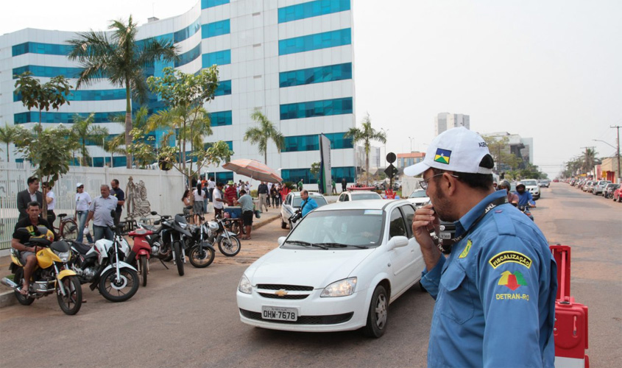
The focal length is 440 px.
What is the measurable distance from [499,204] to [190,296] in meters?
6.98

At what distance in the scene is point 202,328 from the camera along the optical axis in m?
5.88

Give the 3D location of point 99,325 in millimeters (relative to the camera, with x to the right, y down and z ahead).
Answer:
(-2989, 1998, 6219)

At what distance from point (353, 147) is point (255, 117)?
38.9ft

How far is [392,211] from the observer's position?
22.1 feet

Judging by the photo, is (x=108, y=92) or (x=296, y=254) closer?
(x=296, y=254)

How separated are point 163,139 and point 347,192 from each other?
15889 mm

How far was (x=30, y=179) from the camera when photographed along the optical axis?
10.1m

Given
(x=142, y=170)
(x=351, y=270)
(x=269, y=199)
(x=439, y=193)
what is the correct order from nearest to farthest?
1. (x=439, y=193)
2. (x=351, y=270)
3. (x=142, y=170)
4. (x=269, y=199)

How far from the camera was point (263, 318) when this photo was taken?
5.04 meters

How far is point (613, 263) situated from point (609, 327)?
513cm

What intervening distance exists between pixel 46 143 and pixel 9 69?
71.2 metres

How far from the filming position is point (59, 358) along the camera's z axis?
5.07 m

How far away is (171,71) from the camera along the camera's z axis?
1634 cm

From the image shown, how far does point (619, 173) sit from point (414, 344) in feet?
241

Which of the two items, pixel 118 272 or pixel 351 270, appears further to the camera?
pixel 118 272

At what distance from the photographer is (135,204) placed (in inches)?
684

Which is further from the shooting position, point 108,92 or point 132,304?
point 108,92

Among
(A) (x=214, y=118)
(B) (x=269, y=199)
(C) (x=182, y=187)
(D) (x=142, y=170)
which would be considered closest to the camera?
(D) (x=142, y=170)

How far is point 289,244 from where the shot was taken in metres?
6.35

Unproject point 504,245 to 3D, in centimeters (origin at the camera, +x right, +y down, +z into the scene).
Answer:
(61, 19, 138)

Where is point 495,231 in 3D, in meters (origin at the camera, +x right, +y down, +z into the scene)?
(0.60, 0.15, 1.44)

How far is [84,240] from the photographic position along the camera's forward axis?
14172 millimetres
